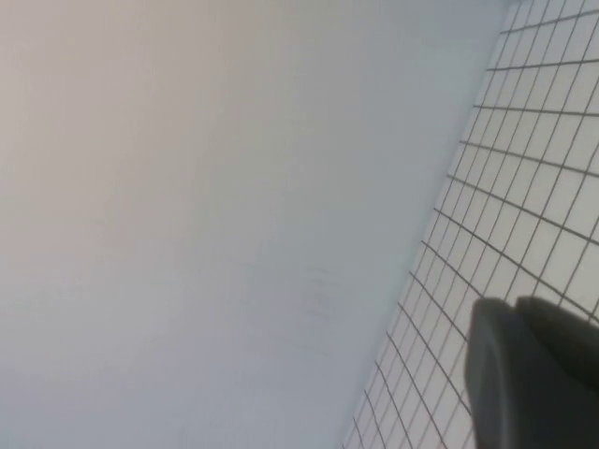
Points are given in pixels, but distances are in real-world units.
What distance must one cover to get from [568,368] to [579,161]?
49.8 cm

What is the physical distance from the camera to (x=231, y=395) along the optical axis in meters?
0.859

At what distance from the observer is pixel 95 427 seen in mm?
856

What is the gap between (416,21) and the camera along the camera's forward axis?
730 millimetres

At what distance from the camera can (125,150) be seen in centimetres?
74.2

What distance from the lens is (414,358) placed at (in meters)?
0.773

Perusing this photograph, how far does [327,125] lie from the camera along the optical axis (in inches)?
29.71

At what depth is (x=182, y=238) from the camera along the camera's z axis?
30.74 inches

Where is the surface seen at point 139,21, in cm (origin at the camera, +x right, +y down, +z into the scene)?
(-19.3, -26.4, 70.1)

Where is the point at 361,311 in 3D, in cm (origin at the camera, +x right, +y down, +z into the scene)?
(9.5, 11.2, 84.0)

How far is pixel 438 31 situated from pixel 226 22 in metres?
0.270

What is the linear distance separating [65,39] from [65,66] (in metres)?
0.032

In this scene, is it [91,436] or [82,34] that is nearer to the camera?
[82,34]

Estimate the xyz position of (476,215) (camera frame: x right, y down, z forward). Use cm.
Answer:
(22.4, -2.6, 71.4)

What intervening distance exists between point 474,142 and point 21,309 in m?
0.664

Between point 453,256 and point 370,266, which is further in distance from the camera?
point 370,266

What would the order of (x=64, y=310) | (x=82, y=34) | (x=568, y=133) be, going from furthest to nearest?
(x=64, y=310), (x=82, y=34), (x=568, y=133)

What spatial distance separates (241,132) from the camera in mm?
747

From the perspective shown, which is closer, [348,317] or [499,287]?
[499,287]

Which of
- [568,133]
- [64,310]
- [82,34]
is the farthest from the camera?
[64,310]

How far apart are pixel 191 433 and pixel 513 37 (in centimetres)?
72.2

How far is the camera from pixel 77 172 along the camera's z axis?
2.444 ft

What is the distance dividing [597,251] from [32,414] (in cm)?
77.9
